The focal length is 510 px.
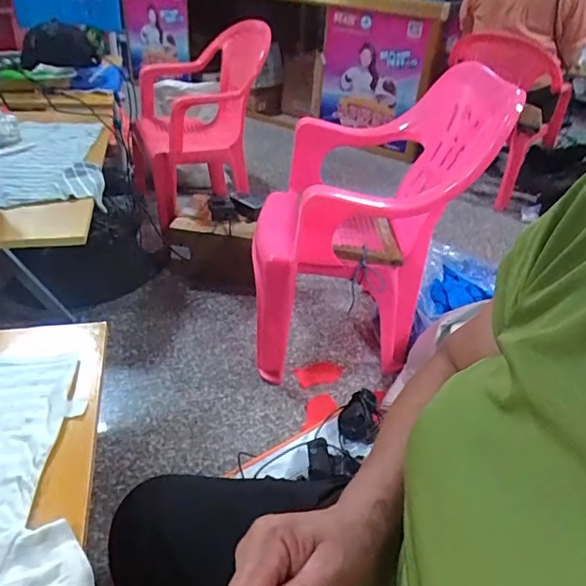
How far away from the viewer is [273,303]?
1.17 meters

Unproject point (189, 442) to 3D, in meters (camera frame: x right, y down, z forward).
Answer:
(-0.220, 0.317, 1.077)

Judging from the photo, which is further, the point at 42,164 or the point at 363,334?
the point at 363,334

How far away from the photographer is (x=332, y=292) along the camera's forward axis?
5.084 feet

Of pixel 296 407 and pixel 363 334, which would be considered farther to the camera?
pixel 363 334

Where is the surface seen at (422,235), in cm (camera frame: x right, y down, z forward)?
(29.7, -13.2, 116.1)

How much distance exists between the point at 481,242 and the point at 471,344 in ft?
5.29

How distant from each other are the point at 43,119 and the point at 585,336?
3.842 feet

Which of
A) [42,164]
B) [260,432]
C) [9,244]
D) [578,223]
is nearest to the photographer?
[578,223]

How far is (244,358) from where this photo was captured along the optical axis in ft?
4.26

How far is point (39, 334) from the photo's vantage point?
0.58m

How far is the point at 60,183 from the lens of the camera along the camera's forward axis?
31.67 inches

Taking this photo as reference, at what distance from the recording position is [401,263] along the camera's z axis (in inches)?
44.88

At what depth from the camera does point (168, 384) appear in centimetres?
120.7

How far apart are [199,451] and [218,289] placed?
583 millimetres

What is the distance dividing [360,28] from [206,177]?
1.11 m

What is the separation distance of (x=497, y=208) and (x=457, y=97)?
3.563 ft

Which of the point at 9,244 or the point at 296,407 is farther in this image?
the point at 296,407

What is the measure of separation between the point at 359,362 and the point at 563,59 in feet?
5.40

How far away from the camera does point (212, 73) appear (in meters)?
2.34

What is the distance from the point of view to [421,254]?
117.7 centimetres

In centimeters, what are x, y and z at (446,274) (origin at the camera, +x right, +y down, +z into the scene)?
(44.8, -5.4, 148.5)

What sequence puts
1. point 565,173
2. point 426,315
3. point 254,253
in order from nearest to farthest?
point 254,253 < point 426,315 < point 565,173
